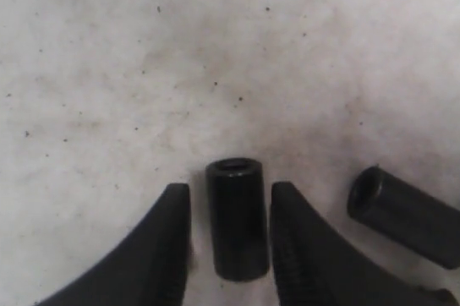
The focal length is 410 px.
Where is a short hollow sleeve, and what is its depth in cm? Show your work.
Pixel: (237, 219)
Endpoints: (232, 158), (243, 281)
Apparent span = sqrt((243 - 232)^2 + (281 - 158)^2) = 123 px
Real span: about 3.6 cm
Depth = focal length * real span / apparent span = 410 * 3.6 / 123 = 12.0 cm
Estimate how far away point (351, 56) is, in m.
0.130
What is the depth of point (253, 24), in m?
0.129
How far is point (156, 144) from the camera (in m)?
0.135
